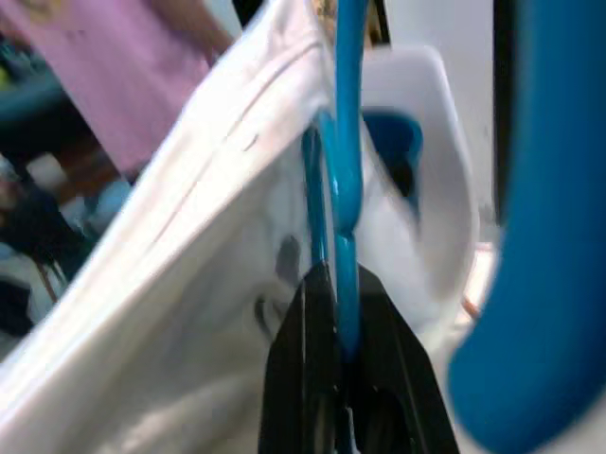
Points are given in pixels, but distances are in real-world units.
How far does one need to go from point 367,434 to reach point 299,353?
0.066 feet

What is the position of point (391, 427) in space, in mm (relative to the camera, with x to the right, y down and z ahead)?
(15, 37, 66)

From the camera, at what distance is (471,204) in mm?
590

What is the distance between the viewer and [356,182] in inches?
3.23

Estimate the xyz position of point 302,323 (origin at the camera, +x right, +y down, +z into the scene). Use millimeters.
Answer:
(0, 20, 75)

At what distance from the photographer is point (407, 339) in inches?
2.91

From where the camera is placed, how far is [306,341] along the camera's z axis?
7.1 centimetres

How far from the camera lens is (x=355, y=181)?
82 mm

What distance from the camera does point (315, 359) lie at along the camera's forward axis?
69 mm

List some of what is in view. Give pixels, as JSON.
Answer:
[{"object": "blue hanger", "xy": [343, 142]}]

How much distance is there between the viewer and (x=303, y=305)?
0.078m

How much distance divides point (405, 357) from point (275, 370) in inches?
0.95

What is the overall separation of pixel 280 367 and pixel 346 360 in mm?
14

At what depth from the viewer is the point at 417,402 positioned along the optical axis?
0.209 ft
